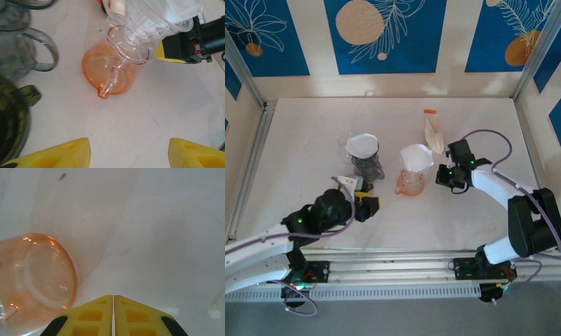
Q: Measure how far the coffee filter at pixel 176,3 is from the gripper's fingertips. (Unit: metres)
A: About 0.15 meters
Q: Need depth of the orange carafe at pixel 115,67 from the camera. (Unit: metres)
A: About 0.24 meters
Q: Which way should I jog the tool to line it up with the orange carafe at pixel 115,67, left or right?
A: Left
